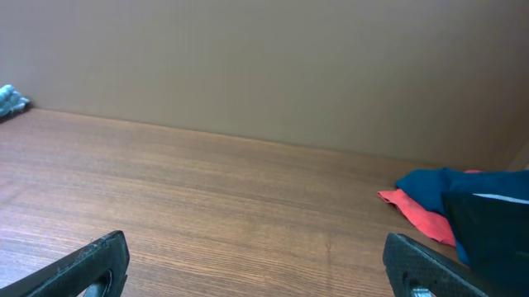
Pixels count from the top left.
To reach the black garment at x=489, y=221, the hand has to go right.
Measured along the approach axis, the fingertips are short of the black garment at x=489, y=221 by 21.0 centimeters.
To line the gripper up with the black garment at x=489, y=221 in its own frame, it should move 30.1 centimeters right and 16.4 centimeters down.
